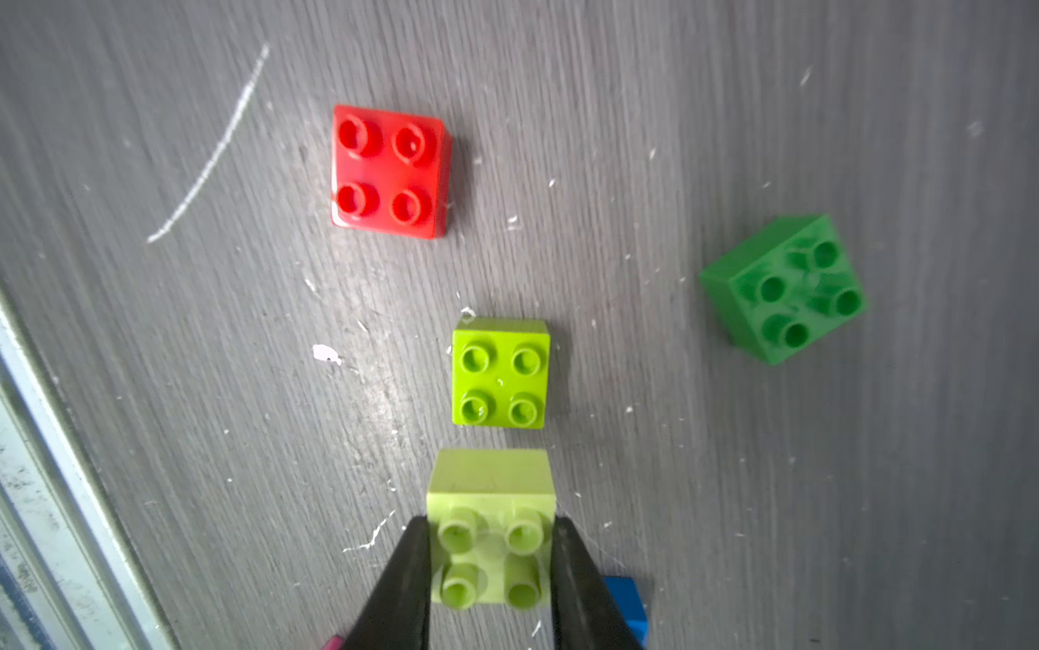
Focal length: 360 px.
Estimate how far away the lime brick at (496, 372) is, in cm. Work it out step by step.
Physical size ≈ 3.1 cm
Edges: (452, 370), (547, 375)
Size in pixels = √((547 − 452)² + (375 − 370)²) = 95 px
Distance from the camera = focal length × physical size / size in pixels = 360 × 3.1 / 95 = 11.7 cm
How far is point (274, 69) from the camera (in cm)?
11.8
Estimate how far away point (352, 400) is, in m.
0.14
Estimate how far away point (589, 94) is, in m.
0.12
